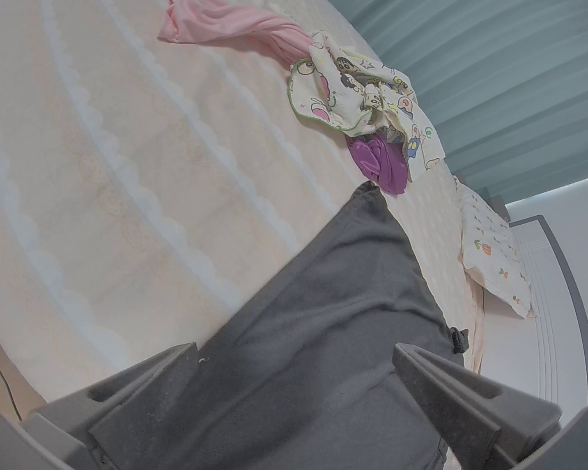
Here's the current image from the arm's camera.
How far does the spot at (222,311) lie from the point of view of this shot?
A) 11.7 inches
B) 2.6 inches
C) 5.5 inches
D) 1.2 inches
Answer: C)
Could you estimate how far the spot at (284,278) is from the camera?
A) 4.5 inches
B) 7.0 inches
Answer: B)
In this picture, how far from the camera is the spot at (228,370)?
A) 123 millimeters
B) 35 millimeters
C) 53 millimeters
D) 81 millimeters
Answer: A)
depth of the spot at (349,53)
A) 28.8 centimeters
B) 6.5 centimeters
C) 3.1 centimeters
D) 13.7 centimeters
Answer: A)
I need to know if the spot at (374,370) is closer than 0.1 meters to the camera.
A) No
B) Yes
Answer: A)
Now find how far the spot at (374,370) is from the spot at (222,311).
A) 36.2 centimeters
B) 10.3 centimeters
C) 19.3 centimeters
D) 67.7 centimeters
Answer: C)
